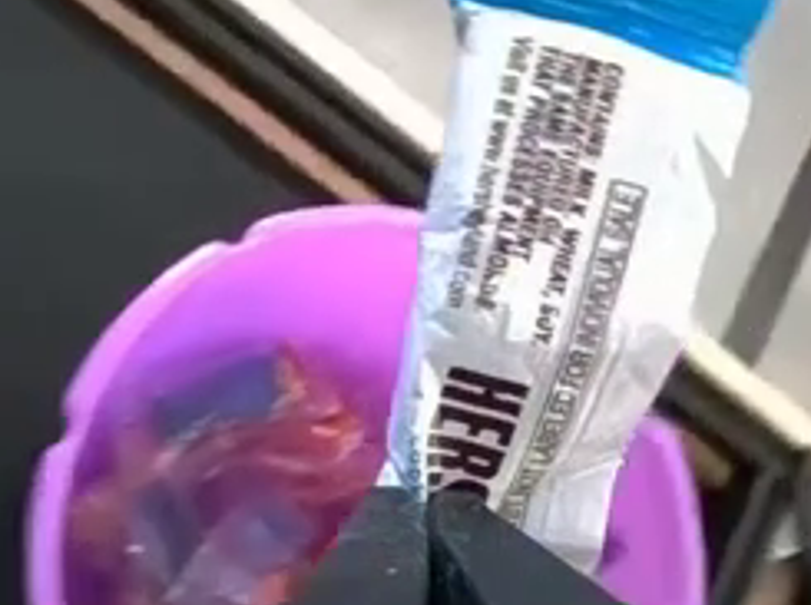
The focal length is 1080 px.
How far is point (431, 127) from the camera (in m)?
0.42
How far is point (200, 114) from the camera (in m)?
0.40
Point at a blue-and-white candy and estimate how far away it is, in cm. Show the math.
Position in the image: (580, 186)
Edge pixels: (429, 209), (700, 272)
Span in pixels = √((700 - 429)² + (272 - 209)²) = 278 px
Physical span ≈ 2.9 cm
Distance = focal length × physical span / span in pixels = 1080 × 2.9 / 278 = 11.3 cm
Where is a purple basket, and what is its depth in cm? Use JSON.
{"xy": [243, 500], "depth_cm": 35.5}
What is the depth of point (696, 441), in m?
0.46
